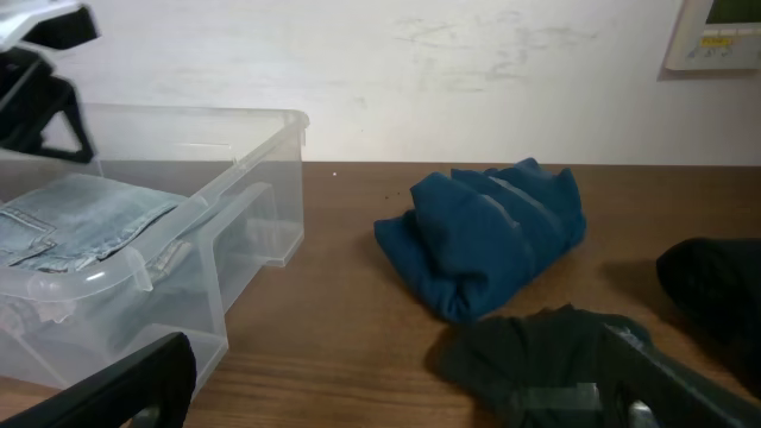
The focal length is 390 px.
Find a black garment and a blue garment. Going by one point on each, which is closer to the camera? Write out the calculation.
Black garment: pixel (508, 356), depth ≈ 25.5 cm
Blue garment: pixel (495, 220), depth ≈ 30.5 cm
Comparison: 25.5 < 30.5
Closer: black garment
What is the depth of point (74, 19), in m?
0.302
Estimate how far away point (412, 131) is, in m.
0.596
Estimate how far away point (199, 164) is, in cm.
43.4
